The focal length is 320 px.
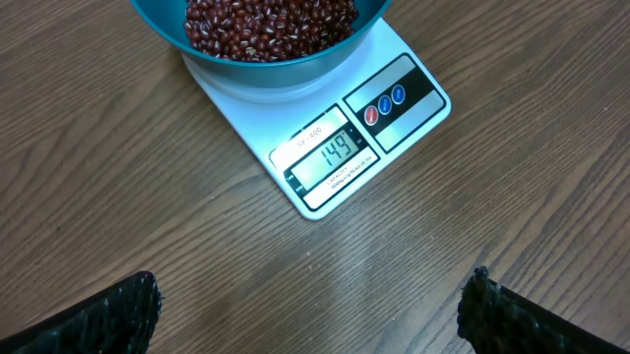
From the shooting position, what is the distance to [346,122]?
24.8cm

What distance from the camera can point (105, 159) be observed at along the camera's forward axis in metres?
0.258

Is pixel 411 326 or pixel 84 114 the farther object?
pixel 84 114

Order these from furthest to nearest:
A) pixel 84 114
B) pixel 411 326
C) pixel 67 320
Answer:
pixel 84 114 > pixel 411 326 > pixel 67 320

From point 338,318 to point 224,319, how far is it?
0.276 ft

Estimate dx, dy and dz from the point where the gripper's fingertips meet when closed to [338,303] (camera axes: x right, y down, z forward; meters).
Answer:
(0.017, 0.061, 0.145)

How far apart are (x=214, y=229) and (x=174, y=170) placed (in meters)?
0.059

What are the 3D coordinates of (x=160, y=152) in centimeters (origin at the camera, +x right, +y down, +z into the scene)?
(-12.7, -2.1, 26.0)

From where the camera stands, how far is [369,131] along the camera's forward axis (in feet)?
0.817

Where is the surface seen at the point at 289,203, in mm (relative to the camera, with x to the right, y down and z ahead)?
(-21, 20, 254)

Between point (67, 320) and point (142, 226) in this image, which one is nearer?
point (67, 320)

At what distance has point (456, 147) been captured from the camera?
267 mm

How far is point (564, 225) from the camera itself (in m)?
0.256

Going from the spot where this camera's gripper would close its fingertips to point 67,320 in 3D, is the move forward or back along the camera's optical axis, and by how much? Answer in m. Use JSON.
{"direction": "back", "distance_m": 0.031}

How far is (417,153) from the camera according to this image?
0.265 meters

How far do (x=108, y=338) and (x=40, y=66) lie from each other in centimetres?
30.5

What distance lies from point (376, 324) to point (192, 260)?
0.147 metres

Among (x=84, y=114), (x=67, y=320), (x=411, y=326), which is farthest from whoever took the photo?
(x=84, y=114)

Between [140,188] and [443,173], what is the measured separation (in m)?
0.246

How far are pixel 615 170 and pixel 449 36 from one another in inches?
7.10

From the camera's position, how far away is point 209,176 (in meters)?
0.257

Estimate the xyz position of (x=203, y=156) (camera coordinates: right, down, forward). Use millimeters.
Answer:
(-92, -17, 260)

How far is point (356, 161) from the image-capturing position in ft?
0.805

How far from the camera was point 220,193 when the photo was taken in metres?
0.255

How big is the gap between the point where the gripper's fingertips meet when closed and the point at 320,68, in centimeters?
14.5

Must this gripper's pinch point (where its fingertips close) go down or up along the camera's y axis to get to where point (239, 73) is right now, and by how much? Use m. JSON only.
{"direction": "up", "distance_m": 0.094}

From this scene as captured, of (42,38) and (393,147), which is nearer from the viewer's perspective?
(393,147)
